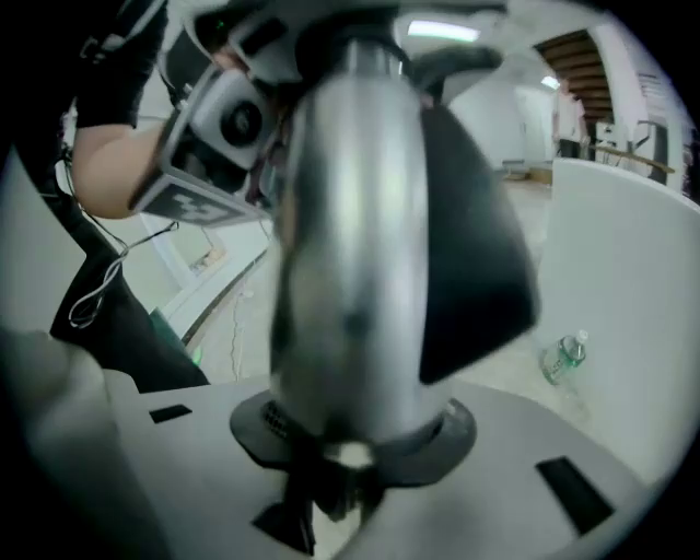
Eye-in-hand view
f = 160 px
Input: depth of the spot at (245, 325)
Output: 1.21 metres.
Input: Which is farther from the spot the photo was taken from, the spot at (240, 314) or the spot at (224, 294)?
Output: The spot at (224, 294).
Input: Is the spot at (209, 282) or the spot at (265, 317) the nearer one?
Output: The spot at (265, 317).
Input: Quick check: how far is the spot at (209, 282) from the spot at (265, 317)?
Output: 1.39 metres.
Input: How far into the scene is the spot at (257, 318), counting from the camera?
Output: 1.23 metres.
